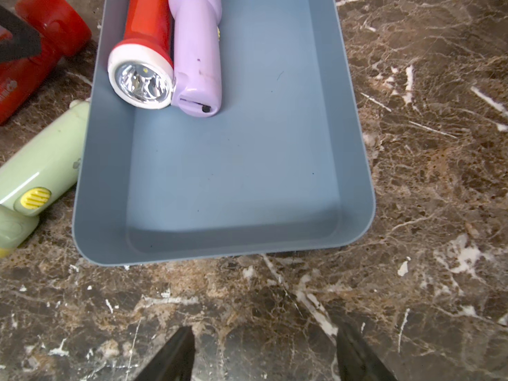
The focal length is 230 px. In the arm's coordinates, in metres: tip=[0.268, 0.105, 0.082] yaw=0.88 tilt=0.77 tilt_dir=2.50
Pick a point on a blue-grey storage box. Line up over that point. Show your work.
Blue-grey storage box: at (239, 161)
Going straight down, the gripper lands at: (270, 315)
Offset right in the picture ≈ -0.025 m
Offset up in the picture ≈ 0.110 m
Picture right, in the arm's axes = (cos(yaw), sin(yaw)) = (cos(0.88), sin(0.88)) = (0.637, 0.771)
Picture up, in the arm's axes = (-sin(yaw), cos(yaw)) = (-0.771, 0.637)
Move = offset right × picture right + offset up × picture up = -0.025 × (0.637, 0.771) + 0.110 × (-0.771, 0.637) = (-0.101, 0.051) m
Goal = tip + move = (0.268, 0.105) + (-0.101, 0.051) = (0.167, 0.156) m
Length of the move = √((-0.101)² + 0.051²) = 0.113 m
Lined up to begin with (within 0.02 m)? 0.113 ≥ 0.02, so no
